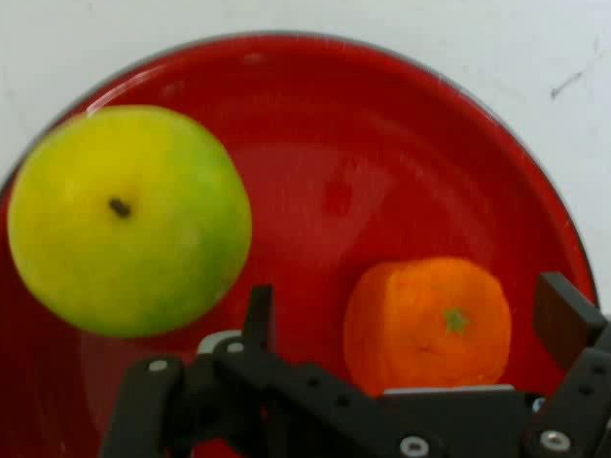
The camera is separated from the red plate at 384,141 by 26.3 cm.
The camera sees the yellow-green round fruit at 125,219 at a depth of 18.4 cm.
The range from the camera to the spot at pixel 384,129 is 26.2 cm.
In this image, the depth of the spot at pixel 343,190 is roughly 26.0 cm.
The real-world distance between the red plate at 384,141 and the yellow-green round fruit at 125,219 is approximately 12.6 cm.
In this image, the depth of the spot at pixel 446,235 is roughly 26.1 cm.
